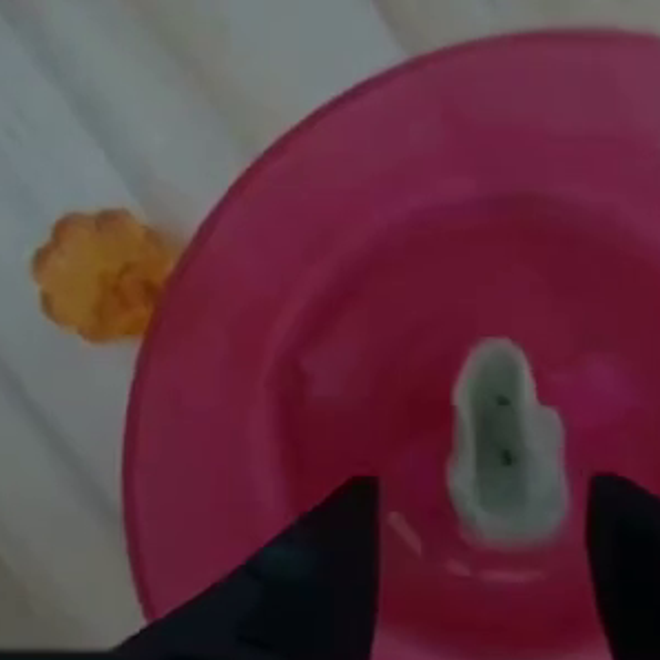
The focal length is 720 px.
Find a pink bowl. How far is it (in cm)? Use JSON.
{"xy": [579, 193], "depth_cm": 13.6}
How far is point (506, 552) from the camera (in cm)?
14.0
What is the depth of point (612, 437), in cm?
14.0
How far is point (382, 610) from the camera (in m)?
0.140
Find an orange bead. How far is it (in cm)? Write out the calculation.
Location: (102, 264)
Opposite edges: (70, 327), (132, 217)
Size in pixels = √((132 - 70)² + (327 - 217)²) = 126 px
Real size ≈ 2.3 cm
Depth = focal length × real size / size in pixels = 720 × 2.3 / 126 = 13.1 cm
